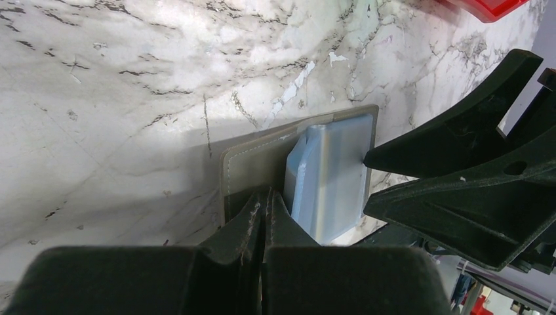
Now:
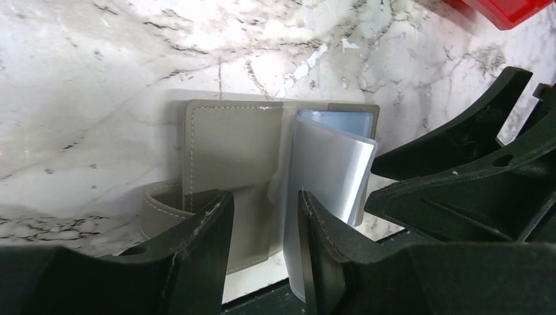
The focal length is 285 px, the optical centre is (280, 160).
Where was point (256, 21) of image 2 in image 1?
[240, 50]
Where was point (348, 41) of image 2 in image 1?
[335, 53]
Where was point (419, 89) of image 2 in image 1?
[406, 89]
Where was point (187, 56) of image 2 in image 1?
[170, 99]
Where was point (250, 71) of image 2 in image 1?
[237, 102]
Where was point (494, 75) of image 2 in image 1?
[475, 63]
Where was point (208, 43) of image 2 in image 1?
[190, 82]
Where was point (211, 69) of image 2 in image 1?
[196, 108]
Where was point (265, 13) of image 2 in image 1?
[250, 40]
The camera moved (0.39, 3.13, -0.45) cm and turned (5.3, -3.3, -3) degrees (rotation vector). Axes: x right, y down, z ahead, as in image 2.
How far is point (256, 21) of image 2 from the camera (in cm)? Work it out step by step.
In image 1: (240, 50)
Lens distortion: small
Corrected for the turn = (240, 50) rotated by (-5.3, 3.3, 3) degrees = (263, 78)
Disparity in y = 78 - 21 = 57 px
Pixels from centre = 78 - 160 = -82 px
Depth = (focal length · move down - pixels from centre · move ahead) / disparity = (285 · 3.13 - (-82) · (-0.45)) / 57 = (892.05 - 36.9) / 57 = 855.15 / 57 = 15.0 cm
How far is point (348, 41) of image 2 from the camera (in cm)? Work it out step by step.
In image 1: (335, 53)
Lens distortion: small
Corrected for the turn = (335, 53) rotated by (-5.3, 3.3, 3) degrees = (355, 84)
Disparity in y = 84 - 41 = 43 px
Pixels from centre = 84 - 160 = -76 px
Depth = (focal length · move down - pixels from centre · move ahead) / disparity = (285 · 3.13 - (-76) · (-0.45)) / 43 = (892.05 - 34.2) / 43 = 857.85 / 43 = 19.9 cm
